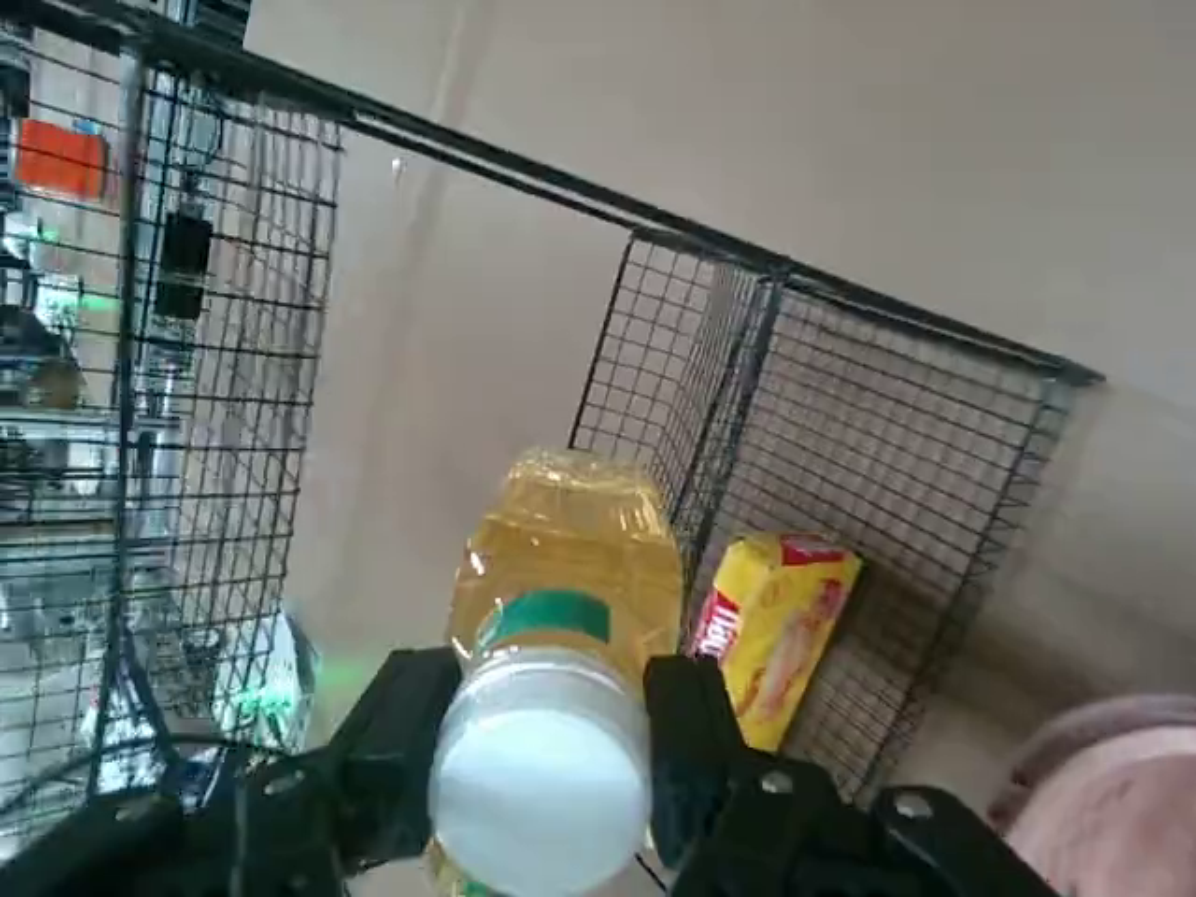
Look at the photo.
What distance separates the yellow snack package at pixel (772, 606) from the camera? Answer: 15.7 in
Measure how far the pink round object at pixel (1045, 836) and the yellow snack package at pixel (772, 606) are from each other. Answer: 7.2 in
